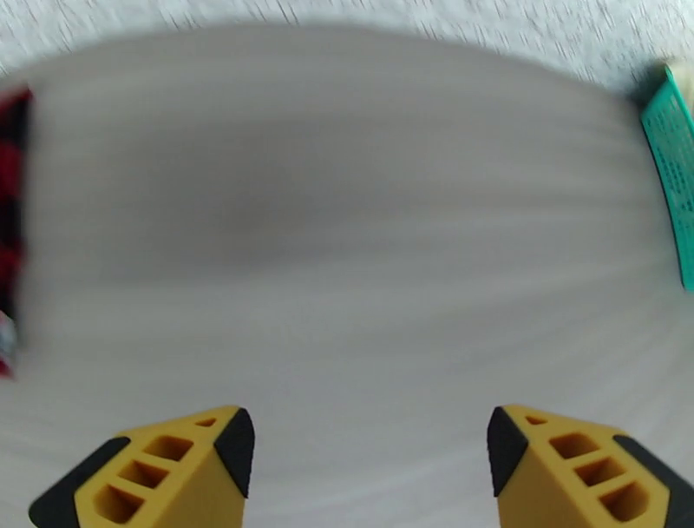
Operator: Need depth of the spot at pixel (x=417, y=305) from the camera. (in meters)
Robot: Around 0.237 m
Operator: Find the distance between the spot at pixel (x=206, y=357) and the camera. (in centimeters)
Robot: Around 18.9 cm
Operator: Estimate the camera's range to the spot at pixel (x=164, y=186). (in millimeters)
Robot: Around 204 mm
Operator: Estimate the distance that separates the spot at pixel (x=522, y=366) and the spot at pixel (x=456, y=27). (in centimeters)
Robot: Around 33.1 cm
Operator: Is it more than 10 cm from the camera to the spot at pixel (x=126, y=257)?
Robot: Yes
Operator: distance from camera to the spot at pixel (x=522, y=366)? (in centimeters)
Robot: Around 25.2 cm
